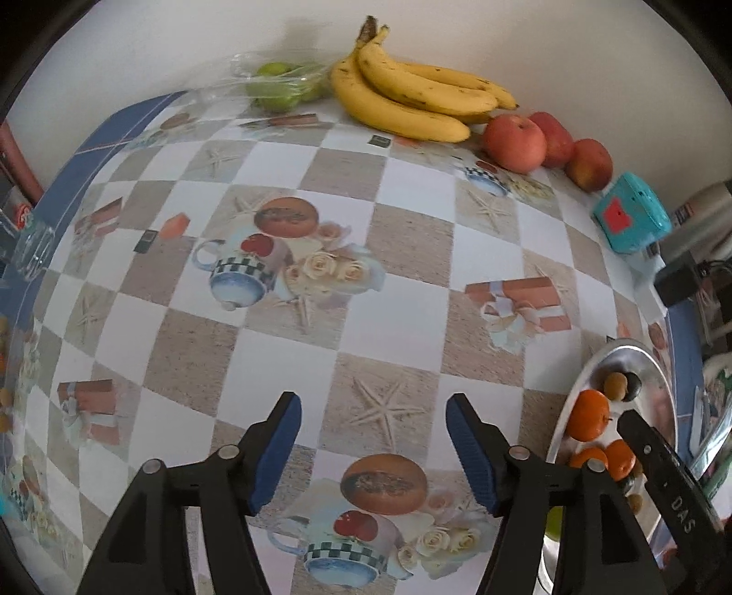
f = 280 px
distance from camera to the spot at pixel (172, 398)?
5.8 in
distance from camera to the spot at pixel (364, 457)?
6.0 in
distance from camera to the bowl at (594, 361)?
6.1 in
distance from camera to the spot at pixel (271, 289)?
7.1 in
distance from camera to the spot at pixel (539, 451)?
6.4 in
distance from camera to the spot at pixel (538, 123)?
9.4 in
